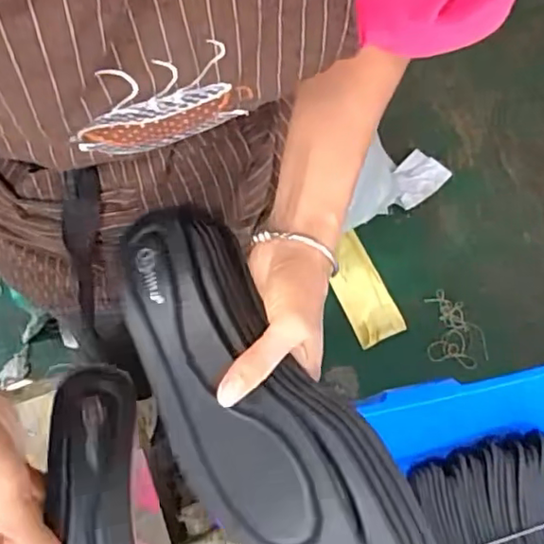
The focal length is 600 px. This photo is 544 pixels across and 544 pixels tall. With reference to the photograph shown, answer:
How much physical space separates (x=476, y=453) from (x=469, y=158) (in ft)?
3.081

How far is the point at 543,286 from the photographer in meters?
1.390

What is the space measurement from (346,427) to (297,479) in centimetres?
3.8

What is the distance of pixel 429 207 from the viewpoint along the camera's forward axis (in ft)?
4.794

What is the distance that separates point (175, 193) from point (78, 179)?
6.4 centimetres

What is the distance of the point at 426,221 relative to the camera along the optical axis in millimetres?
1460

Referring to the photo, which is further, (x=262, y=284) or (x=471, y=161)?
(x=471, y=161)

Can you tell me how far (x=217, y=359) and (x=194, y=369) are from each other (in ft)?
0.058

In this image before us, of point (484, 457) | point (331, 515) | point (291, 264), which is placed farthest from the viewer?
point (484, 457)

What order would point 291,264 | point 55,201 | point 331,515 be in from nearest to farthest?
point 331,515, point 291,264, point 55,201

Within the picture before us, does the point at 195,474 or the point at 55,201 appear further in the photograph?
the point at 55,201

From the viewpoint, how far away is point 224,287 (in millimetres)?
359

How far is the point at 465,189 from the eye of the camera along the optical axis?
1.469 m

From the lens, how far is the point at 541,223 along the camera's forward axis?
1.459m

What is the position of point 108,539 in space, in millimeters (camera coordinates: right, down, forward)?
(-104, 171, 368)

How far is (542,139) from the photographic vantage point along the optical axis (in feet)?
5.167

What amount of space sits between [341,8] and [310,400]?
0.194m

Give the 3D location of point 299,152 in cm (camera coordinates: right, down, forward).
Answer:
(1.7, -7.2, 37.1)

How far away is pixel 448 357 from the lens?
4.400 feet

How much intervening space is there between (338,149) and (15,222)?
0.783 ft

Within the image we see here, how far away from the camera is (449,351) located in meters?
1.343

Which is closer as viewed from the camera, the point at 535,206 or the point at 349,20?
the point at 349,20

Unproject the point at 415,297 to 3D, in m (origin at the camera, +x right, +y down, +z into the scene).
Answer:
(0.336, 0.063, 1.403)
